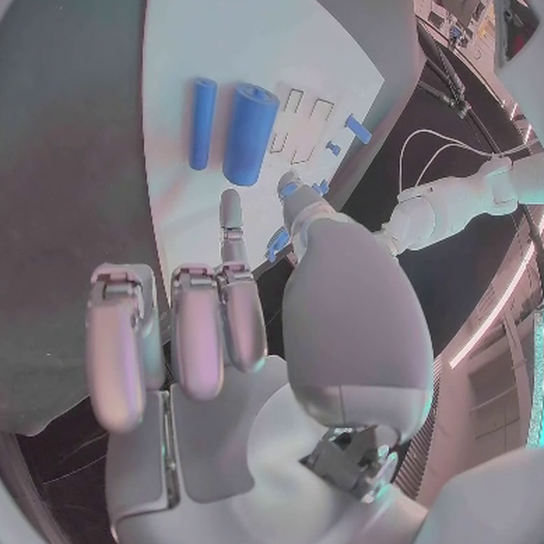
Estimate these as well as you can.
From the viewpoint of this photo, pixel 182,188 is 5 in away.
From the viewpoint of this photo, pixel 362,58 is 7 in away.
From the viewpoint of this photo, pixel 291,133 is 7 in away.
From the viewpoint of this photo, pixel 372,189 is 27 in away.
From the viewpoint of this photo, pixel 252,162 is 5 in away.
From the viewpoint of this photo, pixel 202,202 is 6 in away.
